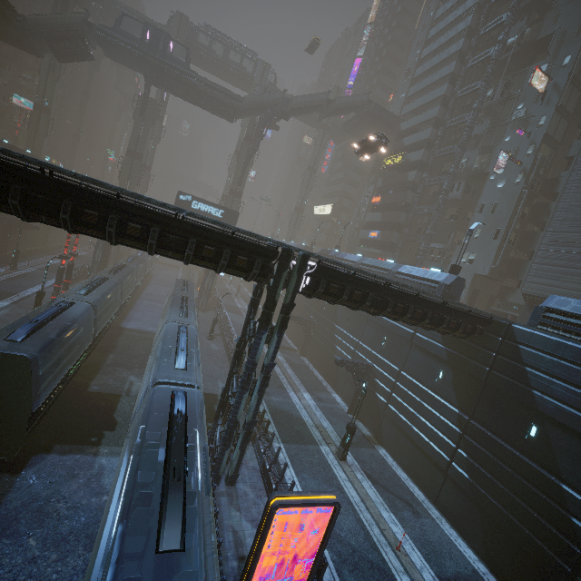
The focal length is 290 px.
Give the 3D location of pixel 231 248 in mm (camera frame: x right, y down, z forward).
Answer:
(-2360, -1702, 11711)

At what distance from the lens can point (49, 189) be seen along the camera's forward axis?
926 cm

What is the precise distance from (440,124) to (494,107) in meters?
6.75

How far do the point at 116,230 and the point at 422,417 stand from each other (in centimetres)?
2105

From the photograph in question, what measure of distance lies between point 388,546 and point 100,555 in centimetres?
1263

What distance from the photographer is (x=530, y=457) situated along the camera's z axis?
14305mm

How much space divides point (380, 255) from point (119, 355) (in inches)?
1513

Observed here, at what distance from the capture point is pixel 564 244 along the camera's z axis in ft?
79.9

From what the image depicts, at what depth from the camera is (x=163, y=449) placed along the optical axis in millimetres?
11211

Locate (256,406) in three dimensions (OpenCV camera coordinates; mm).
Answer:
(-1633, 5553, 13938)

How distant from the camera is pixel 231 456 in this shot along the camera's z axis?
53.9 ft

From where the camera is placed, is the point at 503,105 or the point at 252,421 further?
the point at 503,105

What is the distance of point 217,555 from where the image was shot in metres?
10.5

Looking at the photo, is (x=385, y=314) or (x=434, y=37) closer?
(x=385, y=314)

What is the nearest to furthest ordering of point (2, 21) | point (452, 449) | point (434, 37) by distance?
point (452, 449) < point (2, 21) < point (434, 37)

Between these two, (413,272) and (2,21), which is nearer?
(413,272)

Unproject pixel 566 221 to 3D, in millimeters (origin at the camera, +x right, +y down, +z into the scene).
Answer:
(23402, -5879, 24594)

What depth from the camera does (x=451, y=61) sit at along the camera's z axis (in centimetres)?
4078

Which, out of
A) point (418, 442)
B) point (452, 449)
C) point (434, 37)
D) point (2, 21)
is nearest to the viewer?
point (452, 449)

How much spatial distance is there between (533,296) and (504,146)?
18772 mm

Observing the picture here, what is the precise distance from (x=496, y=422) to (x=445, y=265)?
24410 mm

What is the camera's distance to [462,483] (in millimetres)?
16438

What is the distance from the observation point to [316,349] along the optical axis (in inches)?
1391
